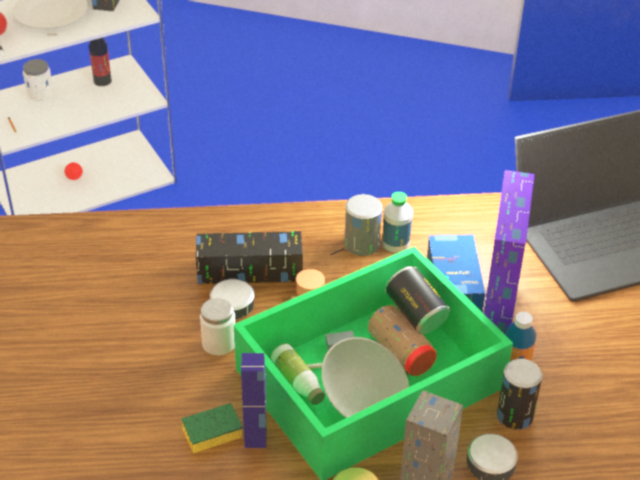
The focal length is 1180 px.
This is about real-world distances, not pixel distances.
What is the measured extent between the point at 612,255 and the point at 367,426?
738 mm

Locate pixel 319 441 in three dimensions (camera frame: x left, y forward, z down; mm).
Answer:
(1, 1962, 334)

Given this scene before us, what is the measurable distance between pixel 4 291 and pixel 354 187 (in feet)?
5.977

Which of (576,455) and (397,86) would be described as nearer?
(576,455)

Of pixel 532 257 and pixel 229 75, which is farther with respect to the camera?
pixel 229 75

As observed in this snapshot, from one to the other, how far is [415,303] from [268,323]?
0.271 m

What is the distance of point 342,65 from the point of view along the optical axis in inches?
178.73

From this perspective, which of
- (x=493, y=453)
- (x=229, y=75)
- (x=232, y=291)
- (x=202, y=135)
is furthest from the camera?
(x=229, y=75)

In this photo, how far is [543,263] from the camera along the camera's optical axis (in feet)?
7.957

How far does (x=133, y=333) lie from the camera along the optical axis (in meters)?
2.274

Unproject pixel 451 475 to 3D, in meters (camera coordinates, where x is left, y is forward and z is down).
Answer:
(-0.223, 2.011, 0.400)

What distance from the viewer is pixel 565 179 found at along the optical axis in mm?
2486

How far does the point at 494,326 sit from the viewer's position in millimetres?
2133

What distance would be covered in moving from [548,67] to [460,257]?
2.107m

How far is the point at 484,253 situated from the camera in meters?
2.455

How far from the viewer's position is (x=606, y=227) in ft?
8.209

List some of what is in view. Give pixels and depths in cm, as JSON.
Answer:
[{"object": "can", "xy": [362, 225], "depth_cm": 238.3}]

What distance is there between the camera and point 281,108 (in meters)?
4.326
